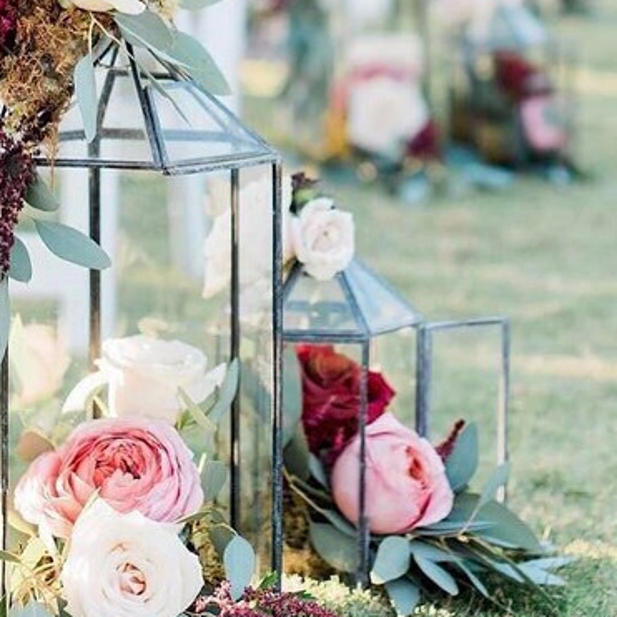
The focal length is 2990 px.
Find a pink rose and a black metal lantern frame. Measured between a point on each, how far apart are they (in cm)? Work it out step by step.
Pink rose: at (112, 474), depth ≈ 184.6 cm
Black metal lantern frame: at (165, 145), depth ≈ 185.4 cm
Offset across the image ≈ 20.6 cm
Depth offset = 185.4 - 184.6 = 0.8 cm
Total distance = sqrt(offset across the image^2 + depth offset^2) = sqrt(20.6^2 + 0.8^2) = 20.6 cm
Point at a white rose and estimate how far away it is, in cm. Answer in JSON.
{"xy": [127, 571], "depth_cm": 180.3}
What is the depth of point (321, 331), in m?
2.04
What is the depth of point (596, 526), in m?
2.16
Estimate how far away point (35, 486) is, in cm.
186.2
